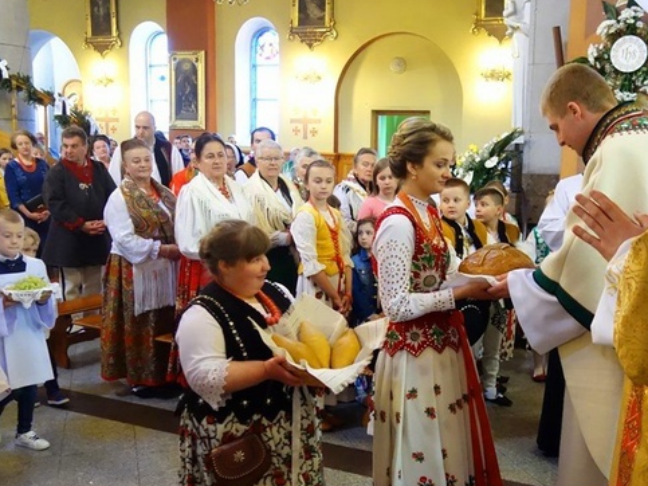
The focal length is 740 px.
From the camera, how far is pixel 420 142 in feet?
8.40

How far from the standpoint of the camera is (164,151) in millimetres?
8923

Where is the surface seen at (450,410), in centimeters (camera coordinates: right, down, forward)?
(45, 59, 258)

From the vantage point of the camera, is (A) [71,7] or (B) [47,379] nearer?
(B) [47,379]

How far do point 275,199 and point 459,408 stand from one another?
3.12 meters

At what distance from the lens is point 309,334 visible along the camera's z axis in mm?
2299

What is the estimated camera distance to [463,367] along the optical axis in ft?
8.68

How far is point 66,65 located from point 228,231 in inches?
867

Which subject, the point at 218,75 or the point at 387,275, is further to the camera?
the point at 218,75

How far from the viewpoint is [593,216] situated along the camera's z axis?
1.57 meters

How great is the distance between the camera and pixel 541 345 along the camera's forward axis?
2.01 m

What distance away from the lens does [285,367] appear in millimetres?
2201

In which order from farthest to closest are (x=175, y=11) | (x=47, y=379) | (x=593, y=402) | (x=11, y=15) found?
(x=175, y=11) > (x=11, y=15) > (x=47, y=379) > (x=593, y=402)

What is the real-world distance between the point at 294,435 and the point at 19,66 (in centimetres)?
1319

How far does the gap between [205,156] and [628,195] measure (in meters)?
3.49

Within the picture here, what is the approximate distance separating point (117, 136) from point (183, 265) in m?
14.5

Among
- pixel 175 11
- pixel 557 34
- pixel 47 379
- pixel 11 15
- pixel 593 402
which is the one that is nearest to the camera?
pixel 593 402

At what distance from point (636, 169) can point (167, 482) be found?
285 cm

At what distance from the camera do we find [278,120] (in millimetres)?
16716

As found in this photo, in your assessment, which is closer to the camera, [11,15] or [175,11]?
[11,15]

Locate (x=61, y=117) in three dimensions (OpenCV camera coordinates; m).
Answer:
(-3.75, -1.79, 11.05)

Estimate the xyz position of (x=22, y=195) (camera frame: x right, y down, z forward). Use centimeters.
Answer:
(-316, -49, 811)

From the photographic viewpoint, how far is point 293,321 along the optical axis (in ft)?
7.86
